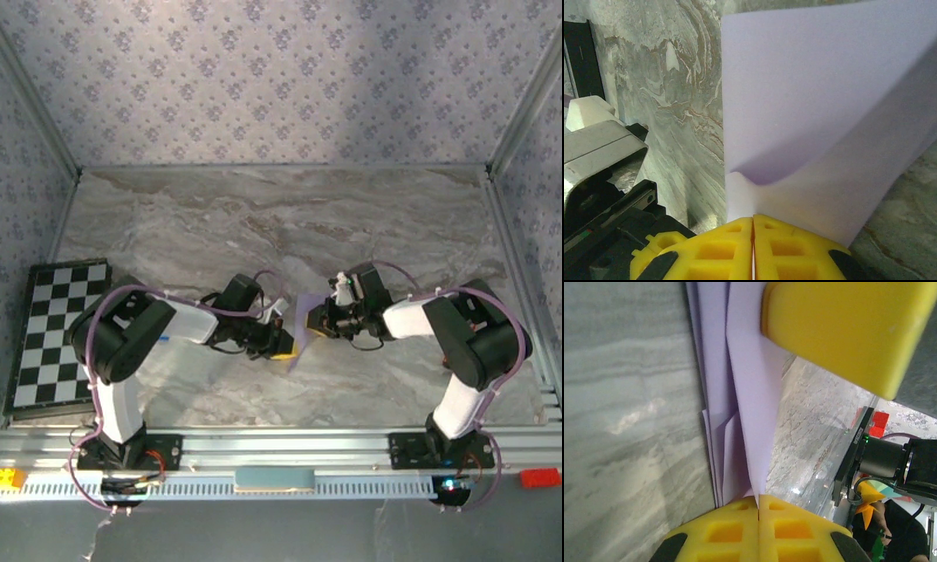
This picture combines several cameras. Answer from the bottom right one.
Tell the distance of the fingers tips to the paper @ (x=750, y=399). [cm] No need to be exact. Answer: 5 centimeters
